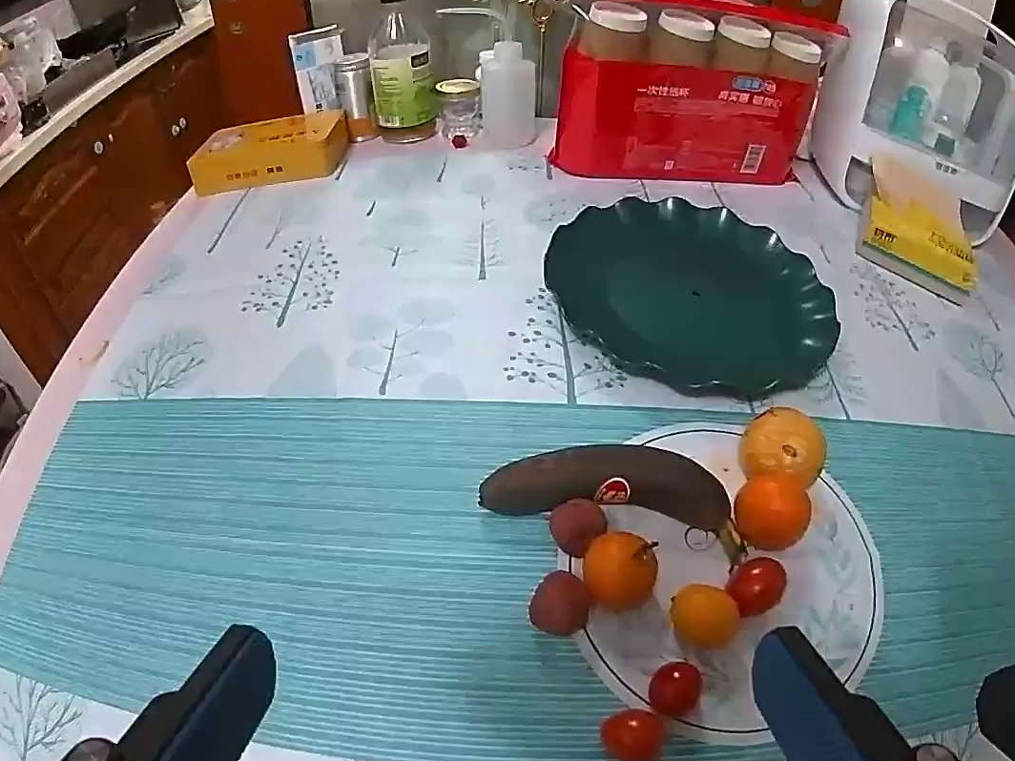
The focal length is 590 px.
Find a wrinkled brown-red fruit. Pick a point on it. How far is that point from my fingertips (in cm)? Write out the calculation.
Where the fingertips would meet: pixel (505, 621), depth ≈ 13.1 cm
Wrinkled brown-red fruit: pixel (560, 603), depth ≈ 27.6 cm
Forward = object depth - fingertip depth = 27.6 - 13.1 = 14.5 cm
Right of the fingertips ≈ 2.6 cm
Down from the fingertips ≈ 3.0 cm
Total distance = √(forward² + right² + down²) = √(14.5² + 2.6² + 3.0²) = 15.0 cm
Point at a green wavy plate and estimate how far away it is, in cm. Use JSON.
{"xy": [698, 301], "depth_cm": 43.7}
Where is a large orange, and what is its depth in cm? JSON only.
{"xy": [773, 507], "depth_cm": 29.5}
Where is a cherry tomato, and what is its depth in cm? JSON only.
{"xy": [634, 731], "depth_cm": 24.5}
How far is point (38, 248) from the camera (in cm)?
98.1
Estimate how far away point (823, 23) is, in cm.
41.1
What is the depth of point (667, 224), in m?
0.489
